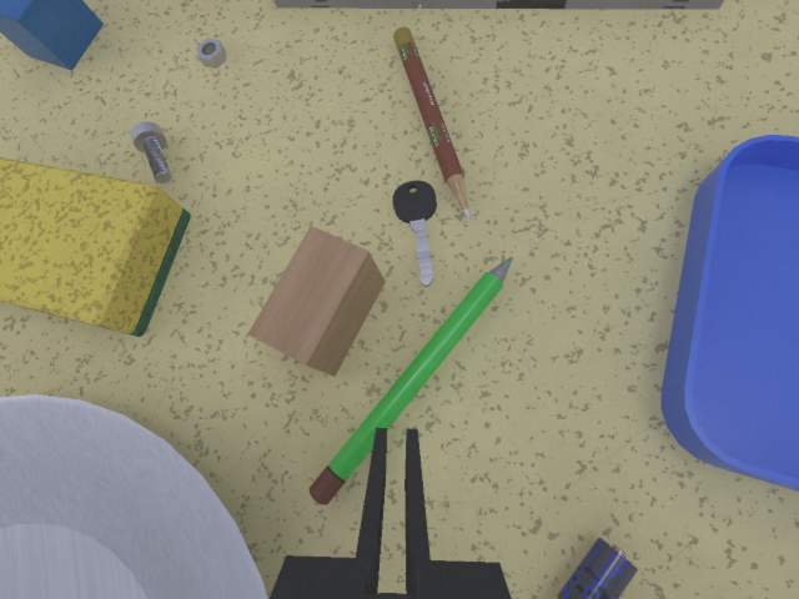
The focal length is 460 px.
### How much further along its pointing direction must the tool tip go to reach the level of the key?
5.5 cm

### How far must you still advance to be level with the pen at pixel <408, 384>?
2.4 cm

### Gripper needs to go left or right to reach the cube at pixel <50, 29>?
left

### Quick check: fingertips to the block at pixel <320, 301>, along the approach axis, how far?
1.2 cm

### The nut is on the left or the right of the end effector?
left

